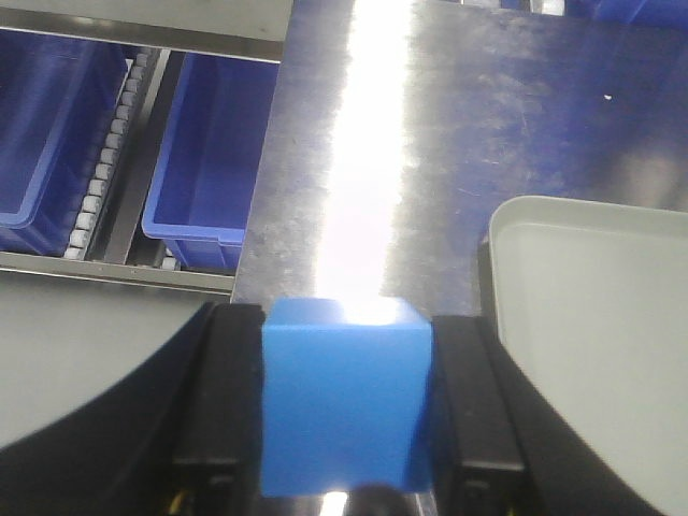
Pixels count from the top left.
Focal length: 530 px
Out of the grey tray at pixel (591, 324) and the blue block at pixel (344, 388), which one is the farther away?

The grey tray.

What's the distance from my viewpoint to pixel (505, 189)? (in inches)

13.3 in.

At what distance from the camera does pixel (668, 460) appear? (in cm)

25.5 cm.

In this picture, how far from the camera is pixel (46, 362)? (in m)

1.012 m.

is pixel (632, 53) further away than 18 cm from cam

Yes.

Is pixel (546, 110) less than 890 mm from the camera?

Yes.

